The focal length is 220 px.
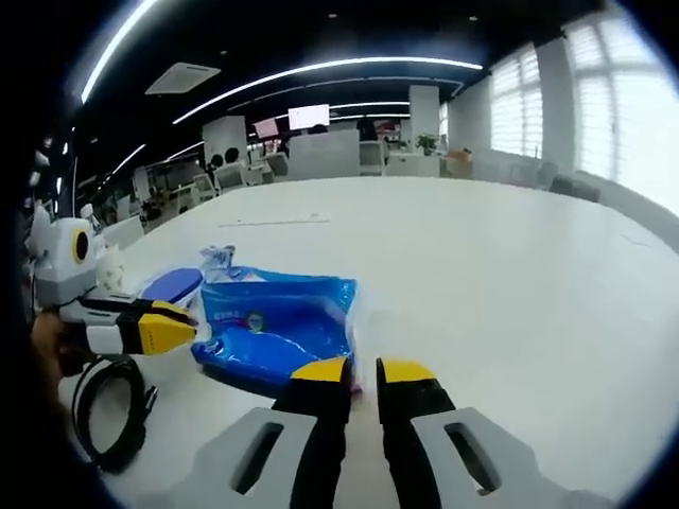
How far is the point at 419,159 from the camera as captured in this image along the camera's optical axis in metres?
2.85

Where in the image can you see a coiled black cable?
(105, 408)

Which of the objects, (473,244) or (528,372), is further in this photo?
(473,244)

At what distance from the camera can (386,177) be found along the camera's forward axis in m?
0.91

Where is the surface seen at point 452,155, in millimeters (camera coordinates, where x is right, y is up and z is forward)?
(1381, 1566, 2953)

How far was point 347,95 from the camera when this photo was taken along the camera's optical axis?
447.2cm

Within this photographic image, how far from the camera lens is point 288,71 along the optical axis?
9.228 ft

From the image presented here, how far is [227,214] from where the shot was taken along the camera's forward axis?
22.13 inches

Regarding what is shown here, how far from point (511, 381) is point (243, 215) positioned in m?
0.61

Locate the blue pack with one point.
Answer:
(274, 330)

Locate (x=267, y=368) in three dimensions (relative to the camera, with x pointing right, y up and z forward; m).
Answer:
(-0.059, -0.070, 0.122)

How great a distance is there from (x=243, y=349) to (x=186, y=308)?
12.8 centimetres

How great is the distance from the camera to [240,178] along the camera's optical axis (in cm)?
254.9

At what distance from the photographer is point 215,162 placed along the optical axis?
9.063ft

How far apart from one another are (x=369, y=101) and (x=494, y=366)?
6024 millimetres

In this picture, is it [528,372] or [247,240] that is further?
[247,240]

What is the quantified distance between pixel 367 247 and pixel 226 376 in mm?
237

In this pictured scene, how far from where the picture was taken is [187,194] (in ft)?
10.67

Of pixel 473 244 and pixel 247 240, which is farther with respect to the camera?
pixel 247 240
